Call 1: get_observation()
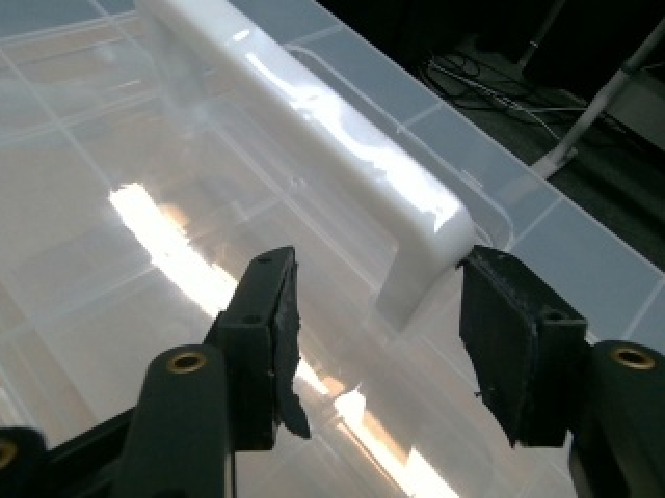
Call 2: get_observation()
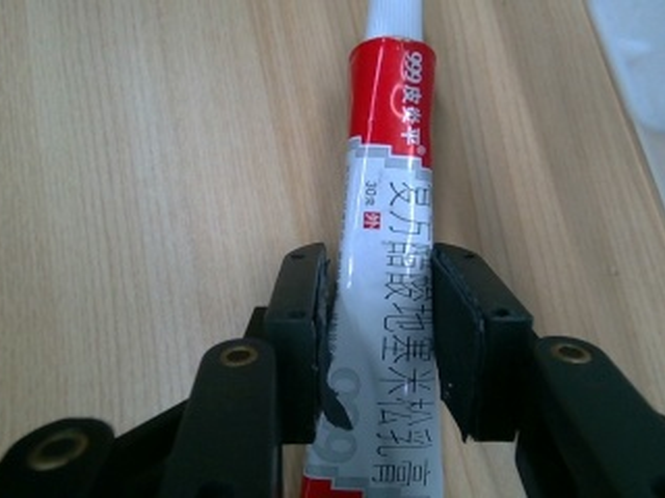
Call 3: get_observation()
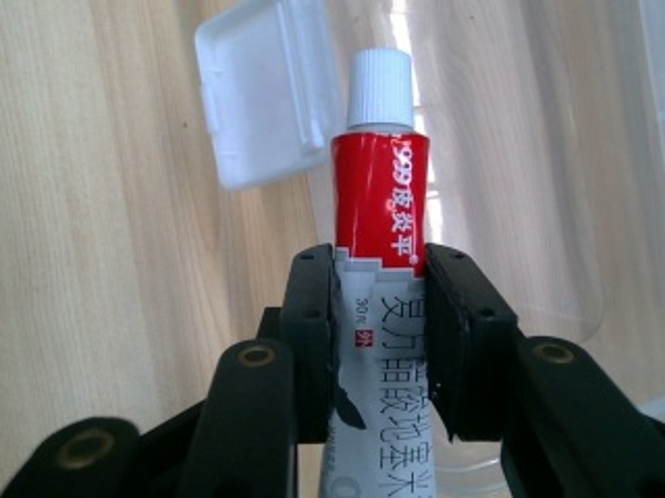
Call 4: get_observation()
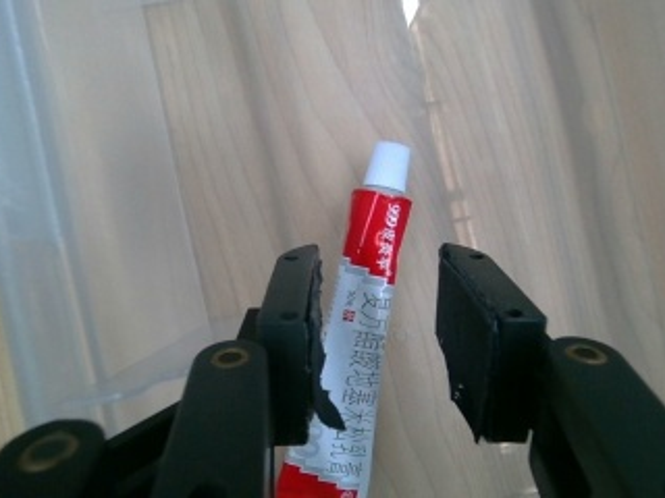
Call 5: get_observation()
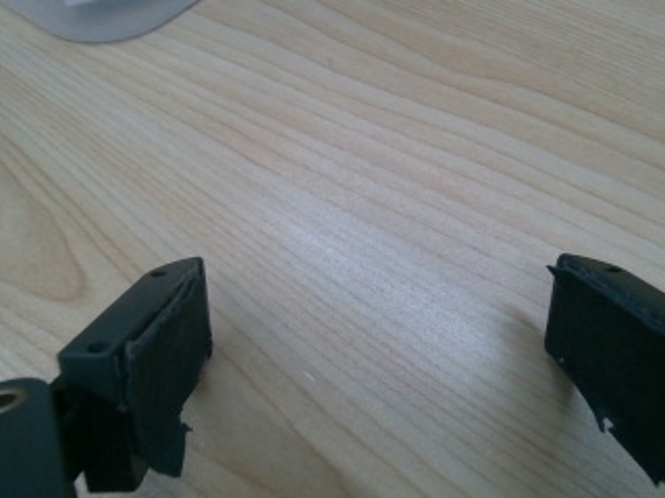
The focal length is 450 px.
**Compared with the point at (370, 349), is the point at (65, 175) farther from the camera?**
Yes

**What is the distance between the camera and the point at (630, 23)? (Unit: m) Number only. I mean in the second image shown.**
0.13

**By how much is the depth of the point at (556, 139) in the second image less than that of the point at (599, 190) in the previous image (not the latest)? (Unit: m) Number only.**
0.06

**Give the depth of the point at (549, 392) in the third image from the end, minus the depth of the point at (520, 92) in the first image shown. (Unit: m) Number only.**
-1.71

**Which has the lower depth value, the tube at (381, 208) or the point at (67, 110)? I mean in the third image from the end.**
tube at (381, 208)

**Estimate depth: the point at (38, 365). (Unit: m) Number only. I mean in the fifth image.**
0.10

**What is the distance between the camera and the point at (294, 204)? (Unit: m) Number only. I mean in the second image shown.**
0.12

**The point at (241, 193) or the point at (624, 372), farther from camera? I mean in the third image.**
point at (624, 372)

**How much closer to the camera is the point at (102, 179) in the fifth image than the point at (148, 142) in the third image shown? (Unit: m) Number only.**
0.11

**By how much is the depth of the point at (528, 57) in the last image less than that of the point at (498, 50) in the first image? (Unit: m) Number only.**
1.74

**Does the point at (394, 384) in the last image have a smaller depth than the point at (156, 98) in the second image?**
Yes

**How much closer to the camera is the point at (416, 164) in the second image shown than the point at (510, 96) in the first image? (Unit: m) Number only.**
1.65

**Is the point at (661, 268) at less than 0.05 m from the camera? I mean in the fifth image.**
No

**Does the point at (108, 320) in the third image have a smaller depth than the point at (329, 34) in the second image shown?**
No

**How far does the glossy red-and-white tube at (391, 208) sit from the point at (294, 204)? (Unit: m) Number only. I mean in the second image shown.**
0.04

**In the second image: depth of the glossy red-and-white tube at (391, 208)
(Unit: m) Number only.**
0.08

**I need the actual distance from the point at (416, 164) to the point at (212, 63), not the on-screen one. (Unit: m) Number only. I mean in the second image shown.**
0.07

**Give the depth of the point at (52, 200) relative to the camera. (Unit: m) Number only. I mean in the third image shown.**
0.23

